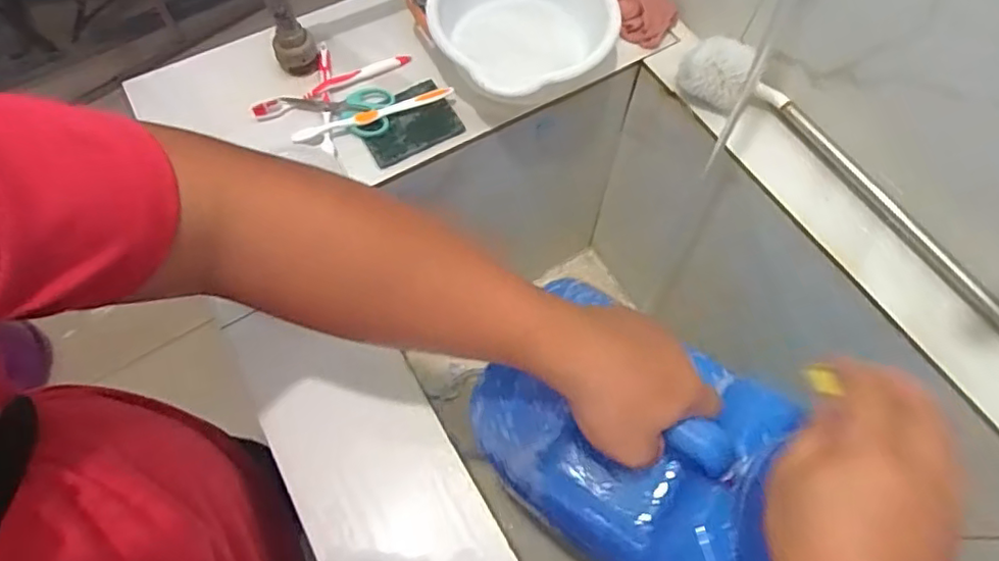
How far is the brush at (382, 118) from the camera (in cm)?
65.4
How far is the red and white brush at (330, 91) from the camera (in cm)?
68.0
